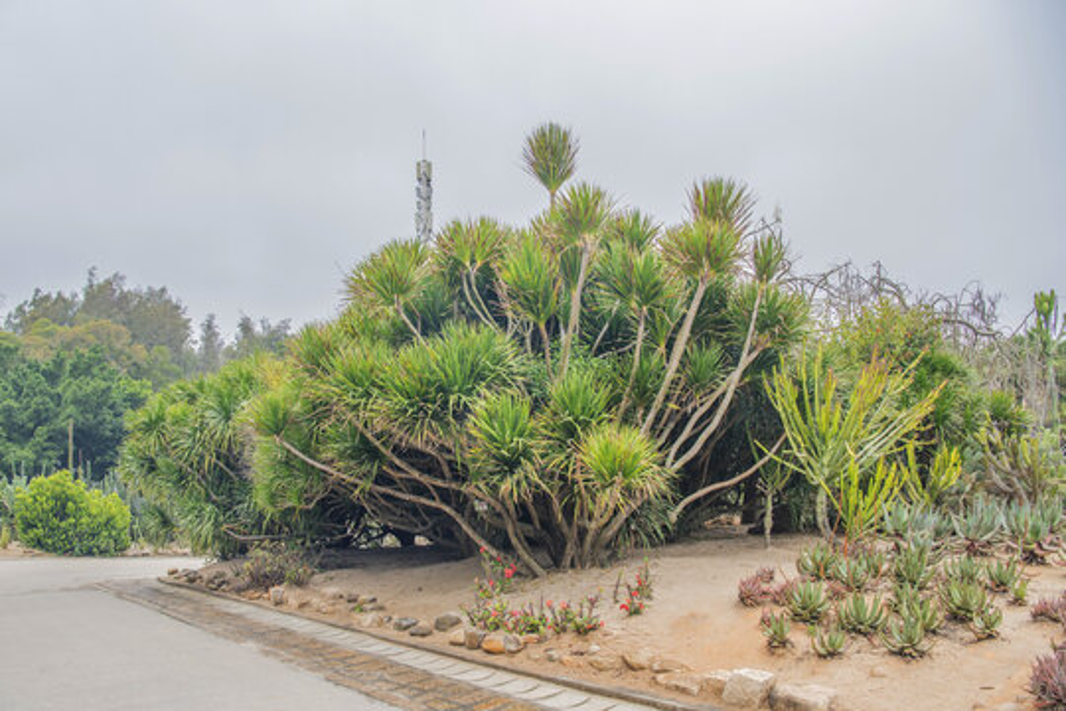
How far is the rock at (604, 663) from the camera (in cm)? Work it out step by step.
Edge pixels: (588, 662), (621, 662)
Real size ~ 26.9 cm
Size in the image = 621 - 588 = 33 px
Focal length ~ 720 px
Depth = focal length * real size / size in the image = 720 * 26.9 / 33 = 586.9 cm
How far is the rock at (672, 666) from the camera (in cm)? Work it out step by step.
Edge pixels: (650, 667), (689, 667)
Real size ~ 29.3 cm
Size in the image = 689 - 650 = 39 px
Depth = focal length * real size / size in the image = 720 * 29.3 / 39 = 540.9 cm
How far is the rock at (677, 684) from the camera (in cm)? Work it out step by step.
Edge pixels: (655, 675), (700, 687)
Real size ~ 33.8 cm
Size in the image = sqrt((700 - 655)**2 + (687 - 675)**2) = 47 px
Depth = focal length * real size / size in the image = 720 * 33.8 / 47 = 517.8 cm
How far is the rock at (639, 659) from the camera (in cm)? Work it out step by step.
Edge pixels: (621, 658), (654, 657)
Real size ~ 26.1 cm
Size in the image = sqrt((654 - 621)**2 + (658 - 657)**2) = 33 px
Depth = focal length * real size / size in the image = 720 * 26.1 / 33 = 569.5 cm
